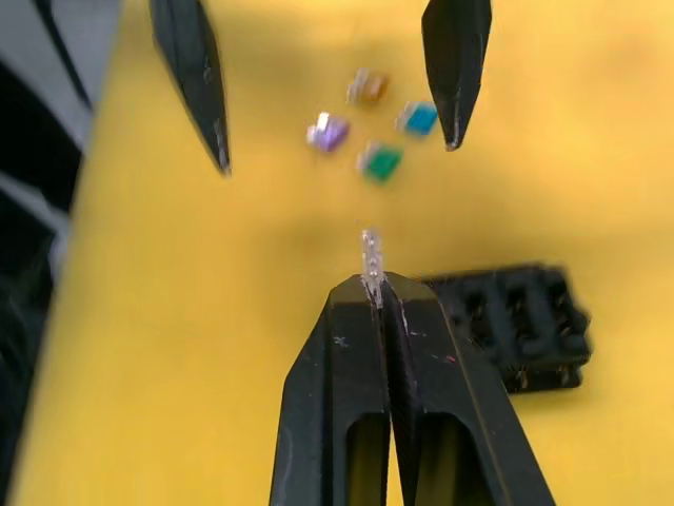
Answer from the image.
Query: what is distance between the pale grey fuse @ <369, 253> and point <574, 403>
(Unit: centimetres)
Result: 11 centimetres
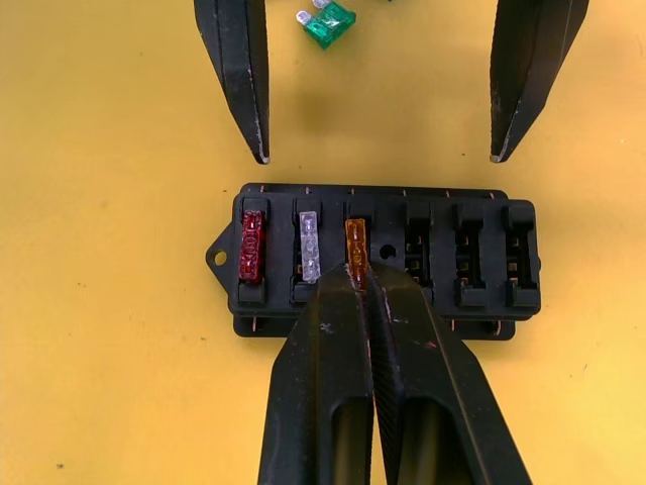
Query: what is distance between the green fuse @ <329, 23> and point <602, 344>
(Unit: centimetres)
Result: 15 centimetres
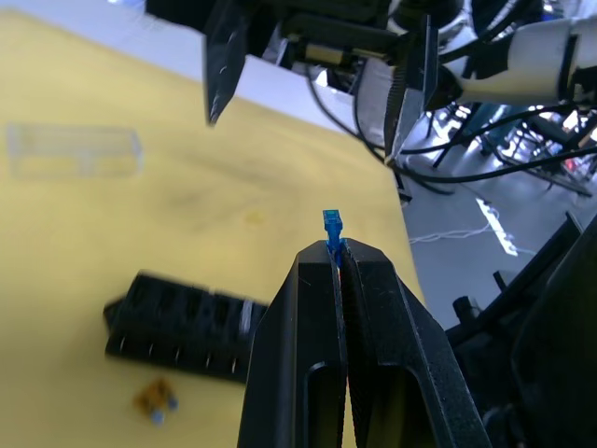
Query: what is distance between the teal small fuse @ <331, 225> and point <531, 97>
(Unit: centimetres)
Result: 31 centimetres
